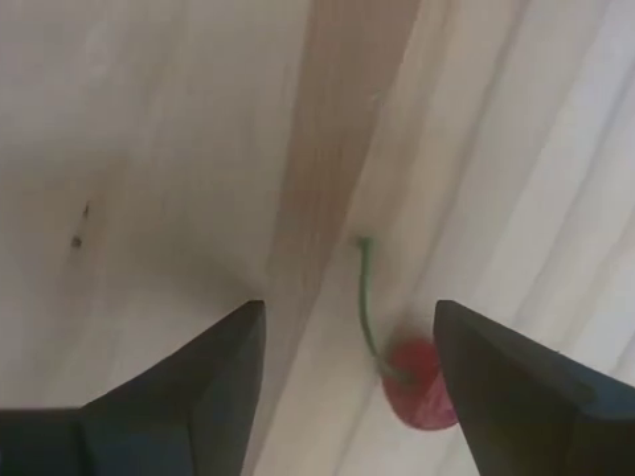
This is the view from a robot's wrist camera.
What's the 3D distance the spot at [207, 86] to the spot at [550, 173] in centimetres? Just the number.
9.3
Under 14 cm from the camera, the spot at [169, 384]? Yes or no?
Yes.
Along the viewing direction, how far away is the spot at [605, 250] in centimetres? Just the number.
13.3
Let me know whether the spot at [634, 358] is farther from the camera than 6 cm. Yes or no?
Yes.
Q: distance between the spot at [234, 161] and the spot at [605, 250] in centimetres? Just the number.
11.6
